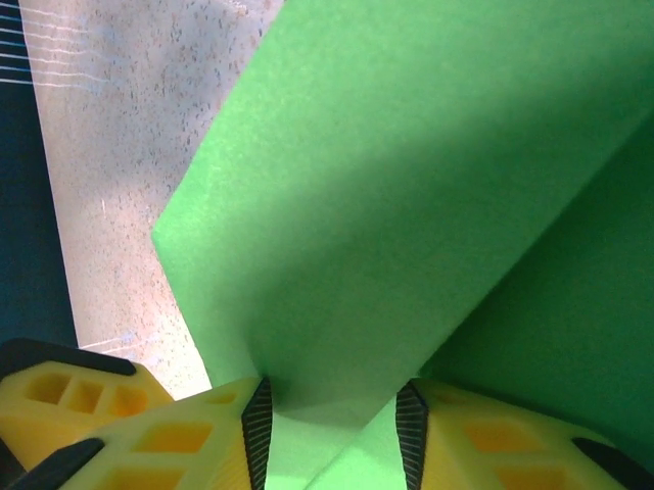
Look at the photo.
Query: Camera distance of pixel (x=395, y=16) (inches)? Reply in plain English.
Result: In camera coordinates, pixel (x=395, y=16) has a depth of 2.4 inches.
Query: How much extra distance from the camera does pixel (x=362, y=427) have compared with pixel (x=355, y=219) (inches)? Reply in plain English.
Result: Taking pixel (x=355, y=219) as the reference, pixel (x=362, y=427) is farther away by 0.9 inches.
Query: Work out how much farther pixel (x=270, y=349) lies from the camera than pixel (x=101, y=439) does. (in inches) Reply in plain English.
Result: Seen from the camera, pixel (x=270, y=349) lies further off than pixel (x=101, y=439) by about 1.4 inches.
Query: How far is pixel (x=331, y=128) from where the picture was taken (inches)? Reply in plain English.
Result: The depth of pixel (x=331, y=128) is 2.9 inches.
Query: Guess how far pixel (x=377, y=334) is from the lens. (in inches) Reply in plain English.
Result: The photo places pixel (x=377, y=334) at a depth of 3.2 inches.
Query: How much distance lies between pixel (x=377, y=334) and pixel (x=270, y=349), point to point (inches)? Reply in plain English.
Result: Measured point to point, pixel (x=377, y=334) and pixel (x=270, y=349) are 1.2 inches apart.
